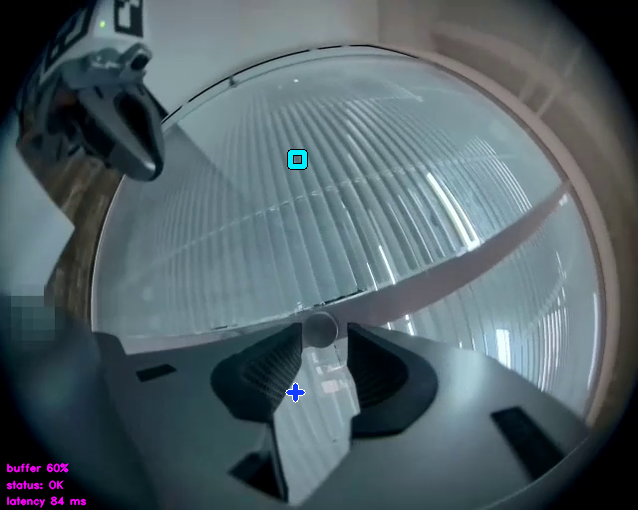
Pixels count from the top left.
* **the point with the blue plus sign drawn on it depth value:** 0.138m
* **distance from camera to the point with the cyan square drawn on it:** 0.241m
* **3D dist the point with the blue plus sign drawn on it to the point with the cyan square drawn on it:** 0.347m
